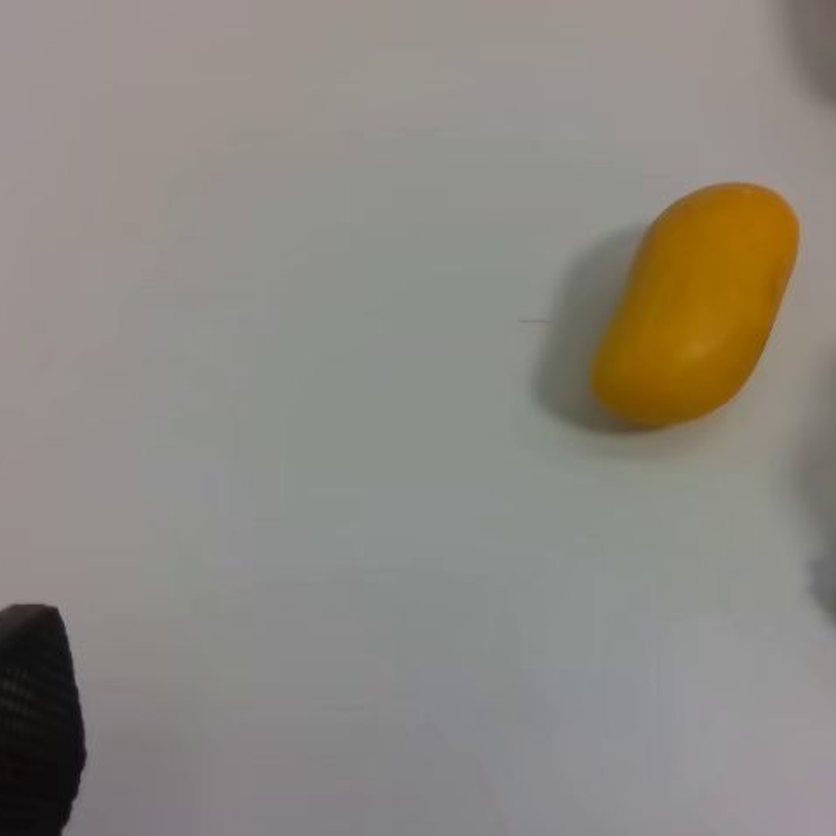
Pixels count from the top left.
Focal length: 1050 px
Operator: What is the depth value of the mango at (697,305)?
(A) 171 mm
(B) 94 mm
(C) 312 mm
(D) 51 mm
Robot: (C)
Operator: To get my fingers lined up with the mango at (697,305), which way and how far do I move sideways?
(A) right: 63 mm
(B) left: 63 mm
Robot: (A)
